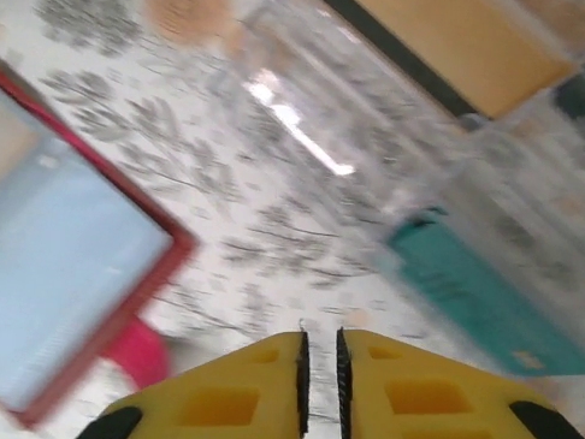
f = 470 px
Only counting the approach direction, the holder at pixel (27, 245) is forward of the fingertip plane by 0.102 m.
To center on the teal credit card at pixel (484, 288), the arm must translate right.
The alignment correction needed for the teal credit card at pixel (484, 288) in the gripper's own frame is 0.065 m right and 0.047 m down.
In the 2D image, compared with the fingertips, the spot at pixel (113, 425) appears lower.
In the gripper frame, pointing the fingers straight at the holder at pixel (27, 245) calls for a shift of 0.127 m left and 0.043 m down.
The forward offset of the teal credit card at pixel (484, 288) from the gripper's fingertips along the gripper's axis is 0.078 m.
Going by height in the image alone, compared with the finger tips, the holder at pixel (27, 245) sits higher.
